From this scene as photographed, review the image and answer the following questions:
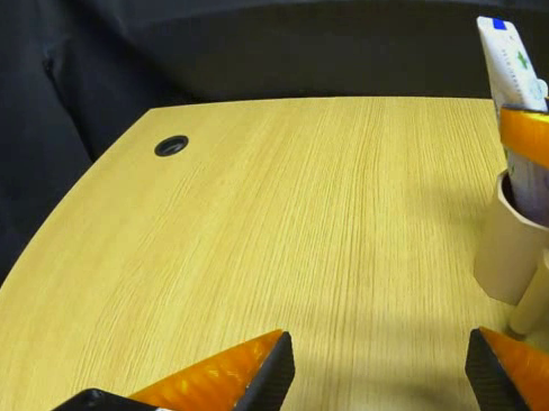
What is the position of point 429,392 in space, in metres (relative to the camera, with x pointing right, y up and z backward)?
(0.097, -0.153, -0.204)

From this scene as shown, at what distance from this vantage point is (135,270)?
0.358 metres

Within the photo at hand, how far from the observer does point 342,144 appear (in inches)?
17.54

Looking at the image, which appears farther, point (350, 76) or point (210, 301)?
point (350, 76)

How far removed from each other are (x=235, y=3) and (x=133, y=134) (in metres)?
0.298

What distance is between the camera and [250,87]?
0.555 metres

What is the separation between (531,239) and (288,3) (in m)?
0.451

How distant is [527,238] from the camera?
0.604 ft

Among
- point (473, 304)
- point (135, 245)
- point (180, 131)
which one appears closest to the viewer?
point (473, 304)

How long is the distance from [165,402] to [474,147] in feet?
1.435

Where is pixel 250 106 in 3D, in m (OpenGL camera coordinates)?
(-0.046, 0.180, -0.566)

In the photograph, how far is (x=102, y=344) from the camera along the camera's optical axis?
295mm

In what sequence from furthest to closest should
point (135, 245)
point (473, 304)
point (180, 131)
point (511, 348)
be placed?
1. point (180, 131)
2. point (135, 245)
3. point (473, 304)
4. point (511, 348)

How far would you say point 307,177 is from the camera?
0.409m

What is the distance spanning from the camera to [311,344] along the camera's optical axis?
0.259 m

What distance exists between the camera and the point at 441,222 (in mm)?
319

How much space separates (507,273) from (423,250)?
3.57 inches

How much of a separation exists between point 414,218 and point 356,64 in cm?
28.9

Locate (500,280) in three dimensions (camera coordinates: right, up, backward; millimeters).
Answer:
(166, -67, -226)

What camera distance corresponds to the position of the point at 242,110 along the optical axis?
1.843ft

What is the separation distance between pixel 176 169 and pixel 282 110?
0.190 m

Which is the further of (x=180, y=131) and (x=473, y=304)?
(x=180, y=131)

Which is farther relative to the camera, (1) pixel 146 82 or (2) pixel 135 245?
(1) pixel 146 82
